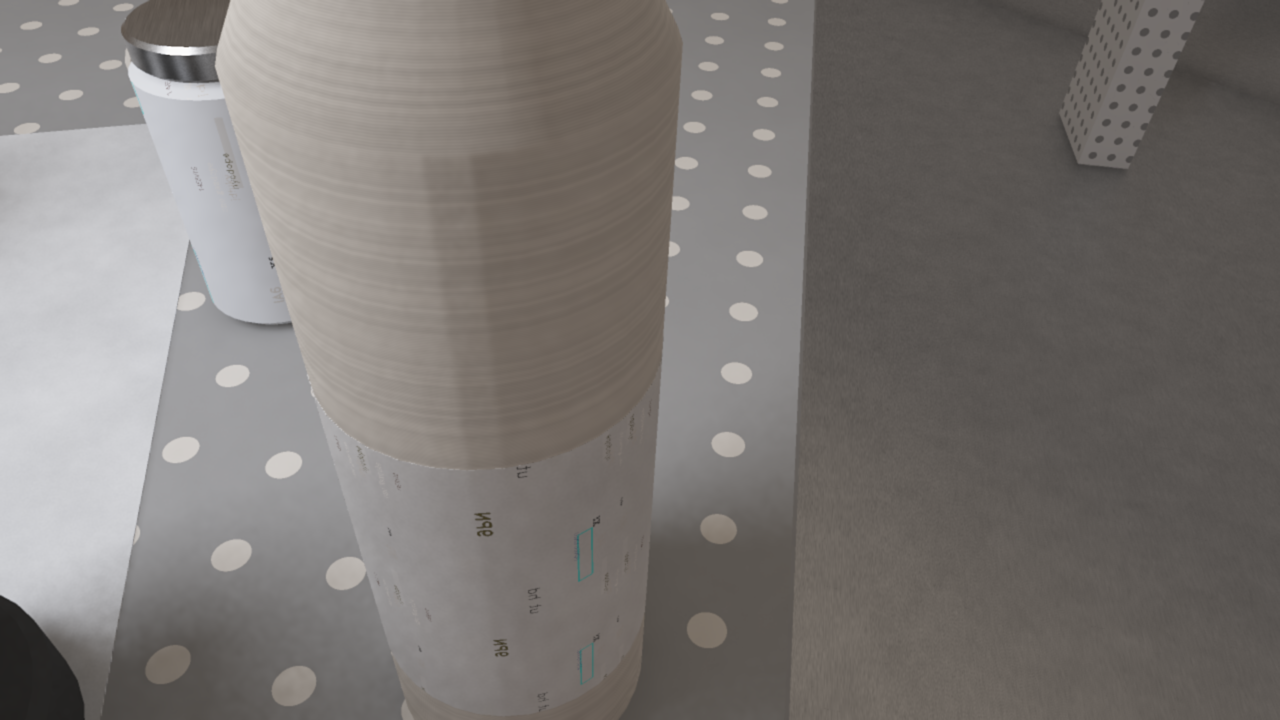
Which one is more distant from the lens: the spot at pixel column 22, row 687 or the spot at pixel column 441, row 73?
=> The spot at pixel column 22, row 687.
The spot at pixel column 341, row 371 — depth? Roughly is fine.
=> About 19cm.
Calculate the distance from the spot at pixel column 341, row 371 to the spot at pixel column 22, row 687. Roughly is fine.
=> About 19cm.
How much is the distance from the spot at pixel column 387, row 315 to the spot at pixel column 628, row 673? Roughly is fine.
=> About 18cm.
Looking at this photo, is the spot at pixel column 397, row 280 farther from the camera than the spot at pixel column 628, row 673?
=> Nope.
